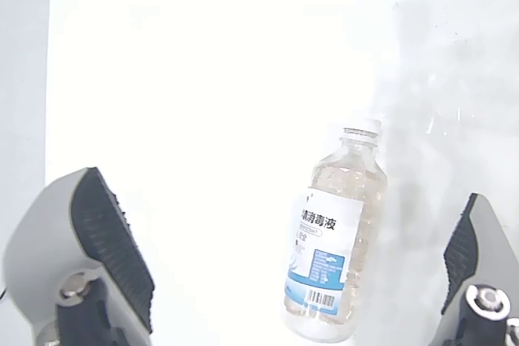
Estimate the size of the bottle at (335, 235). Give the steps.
Real size ≈ 17.7 cm
Edges: (311, 339), (362, 121)
Size in pixels = √((362 - 311)² + (339 - 121)²) = 224 px
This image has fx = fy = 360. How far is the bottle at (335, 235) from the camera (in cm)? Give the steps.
Distance from the camera = focal length × real size / size in pixels = 360 × 17.7 / 224 = 28.4 cm
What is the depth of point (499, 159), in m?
0.319
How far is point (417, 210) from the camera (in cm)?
32.9
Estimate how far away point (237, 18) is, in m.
0.342
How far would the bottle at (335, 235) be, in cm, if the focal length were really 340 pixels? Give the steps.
Distance from the camera = focal length × real size / size in pixels = 340 × 17.7 / 224 = 26.9 cm
